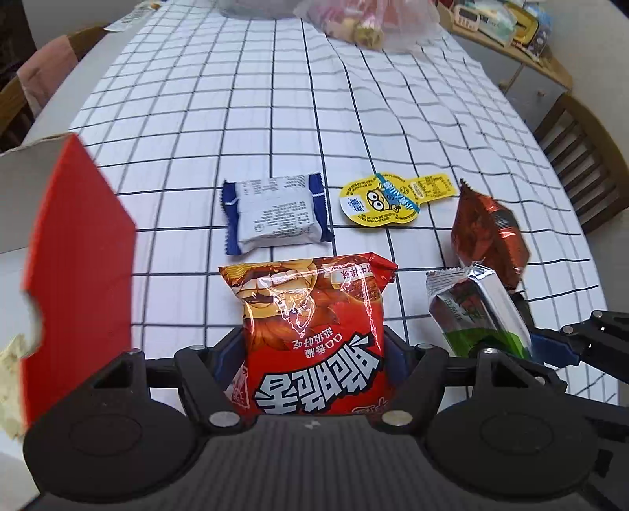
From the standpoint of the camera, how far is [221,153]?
9.64 inches

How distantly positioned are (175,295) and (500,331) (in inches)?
7.94

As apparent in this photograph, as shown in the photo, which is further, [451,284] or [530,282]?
[530,282]

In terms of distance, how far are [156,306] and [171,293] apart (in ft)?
0.05

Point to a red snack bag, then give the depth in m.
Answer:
(315,334), 0.126 m

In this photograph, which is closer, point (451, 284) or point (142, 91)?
point (451, 284)

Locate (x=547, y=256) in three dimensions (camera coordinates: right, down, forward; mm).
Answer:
(260, -6, 247)

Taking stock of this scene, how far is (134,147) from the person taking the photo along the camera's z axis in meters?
0.24

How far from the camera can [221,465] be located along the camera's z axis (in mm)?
46

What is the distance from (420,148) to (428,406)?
0.28 metres

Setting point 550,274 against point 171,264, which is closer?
point 171,264

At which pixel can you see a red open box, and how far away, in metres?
(75, 267), 0.114 metres

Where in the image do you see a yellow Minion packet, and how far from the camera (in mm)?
[387, 199], 233 mm

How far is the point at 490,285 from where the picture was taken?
0.417 ft

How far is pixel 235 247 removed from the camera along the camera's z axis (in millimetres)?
196

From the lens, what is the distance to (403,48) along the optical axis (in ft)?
1.23

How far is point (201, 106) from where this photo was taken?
0.887 feet

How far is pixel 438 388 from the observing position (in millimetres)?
73

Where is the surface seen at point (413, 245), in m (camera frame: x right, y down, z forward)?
(0.083, -0.013, 0.229)

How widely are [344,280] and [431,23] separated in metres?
0.46

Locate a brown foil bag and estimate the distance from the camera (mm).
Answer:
[491, 236], 168 mm

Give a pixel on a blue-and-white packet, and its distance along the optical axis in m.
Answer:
[275, 212], 0.207 m
